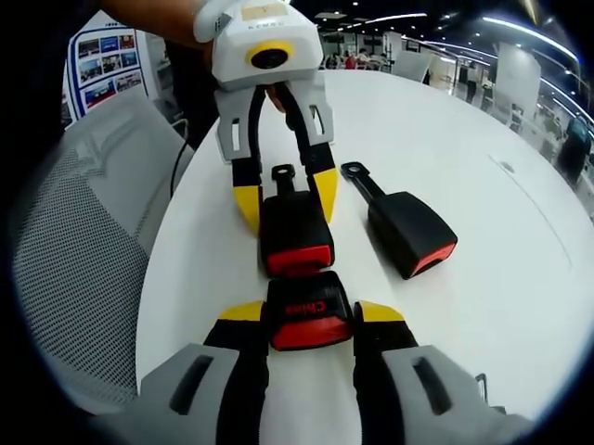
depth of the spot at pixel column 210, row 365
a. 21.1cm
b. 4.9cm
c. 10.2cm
b

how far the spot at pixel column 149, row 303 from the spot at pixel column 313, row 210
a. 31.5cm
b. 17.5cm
b

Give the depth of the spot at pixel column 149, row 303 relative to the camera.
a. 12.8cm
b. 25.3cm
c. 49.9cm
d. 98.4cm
a

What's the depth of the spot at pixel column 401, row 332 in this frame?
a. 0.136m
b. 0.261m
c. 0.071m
c

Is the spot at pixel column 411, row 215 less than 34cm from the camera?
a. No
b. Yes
b

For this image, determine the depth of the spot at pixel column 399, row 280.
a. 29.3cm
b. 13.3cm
b

